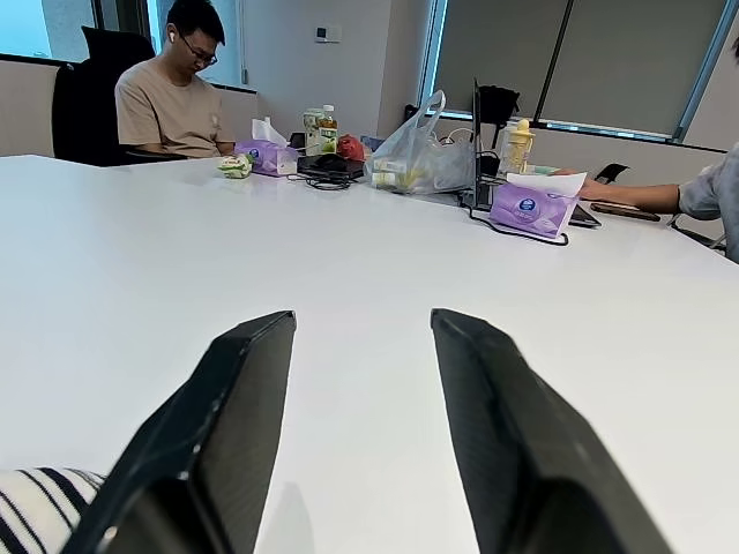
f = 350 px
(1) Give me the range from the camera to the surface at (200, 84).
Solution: It's roughly 1.399 meters from the lens.
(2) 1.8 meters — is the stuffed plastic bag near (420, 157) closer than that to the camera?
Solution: Yes.
